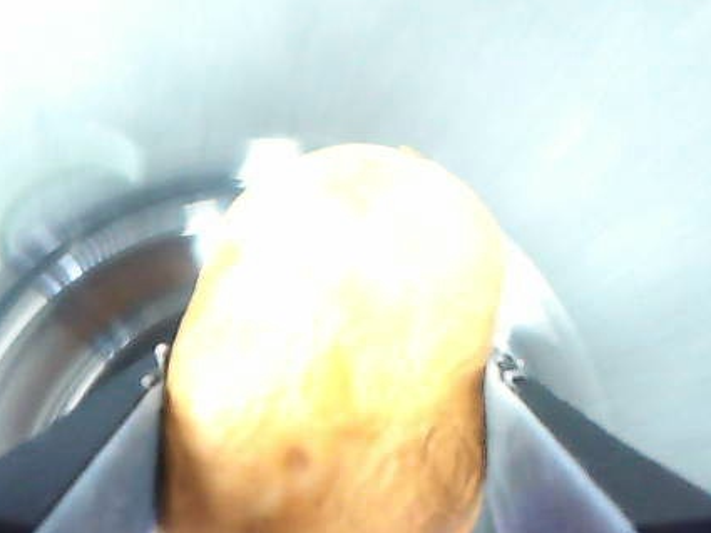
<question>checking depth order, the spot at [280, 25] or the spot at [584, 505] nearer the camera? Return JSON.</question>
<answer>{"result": "spot at [584, 505]"}</answer>
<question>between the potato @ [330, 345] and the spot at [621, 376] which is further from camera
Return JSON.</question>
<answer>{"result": "spot at [621, 376]"}</answer>
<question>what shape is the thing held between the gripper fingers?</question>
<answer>rounded, like an oval</answer>
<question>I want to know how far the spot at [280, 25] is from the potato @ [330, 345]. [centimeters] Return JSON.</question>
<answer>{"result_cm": 39.5}</answer>
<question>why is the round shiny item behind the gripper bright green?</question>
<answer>it's not green, it's silvery metallic</answer>
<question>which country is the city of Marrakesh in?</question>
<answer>Marrakesh is in Morocco.</answer>
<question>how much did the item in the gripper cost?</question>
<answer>Can't tell its price from a photo.</answer>
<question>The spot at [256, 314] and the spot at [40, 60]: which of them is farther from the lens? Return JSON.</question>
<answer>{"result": "spot at [40, 60]"}</answer>
